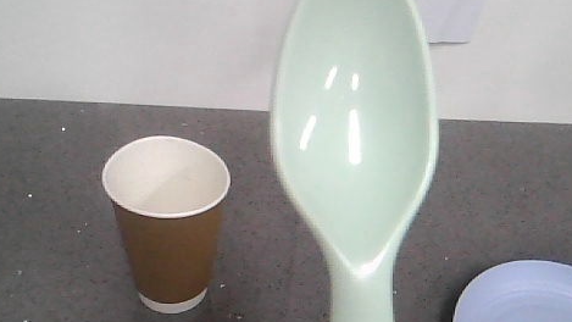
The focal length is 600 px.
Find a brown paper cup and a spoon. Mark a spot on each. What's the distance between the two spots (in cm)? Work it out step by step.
Brown paper cup: pixel (166, 183), depth ≈ 49.1 cm
Spoon: pixel (353, 120), depth ≈ 13.7 cm
Offset in the image plane ≈ 16.0 cm
Depth offset = 49.1 − 13.7 = 35.4 cm
Distance = √(offset in the image plane² + depth offset²) = √(16.0² + 35.4²) = 38.8 cm
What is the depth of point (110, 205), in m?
0.586
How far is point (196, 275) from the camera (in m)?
0.485
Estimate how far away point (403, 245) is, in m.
0.621
